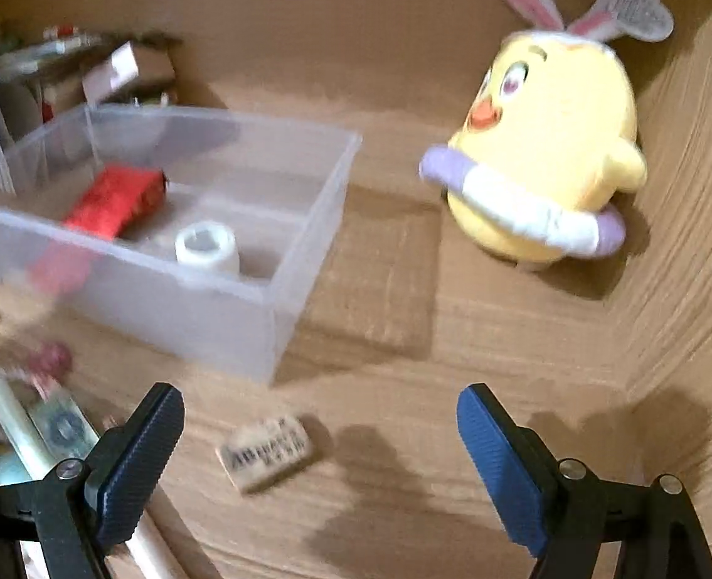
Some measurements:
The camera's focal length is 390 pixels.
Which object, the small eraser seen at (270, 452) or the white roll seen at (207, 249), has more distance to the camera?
the white roll
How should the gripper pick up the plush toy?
Close the fingers gently around its soft body and avoid pulling on the ears.
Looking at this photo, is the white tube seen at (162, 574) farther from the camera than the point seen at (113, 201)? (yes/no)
no
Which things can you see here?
There is a clear plastic bin holding a red item and a white roll, a yellow plush chick with bunny ears, a small tan block with dark lettering, some pen-like sticks, and background clutter.
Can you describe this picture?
A gripper with two blue-padded fingers reaches over a wood-grain surface where a small lettered block lies near a clear bin, with a plush chick in the corner behind and assorted items to the left.
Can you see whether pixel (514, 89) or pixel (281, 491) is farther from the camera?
pixel (514, 89)
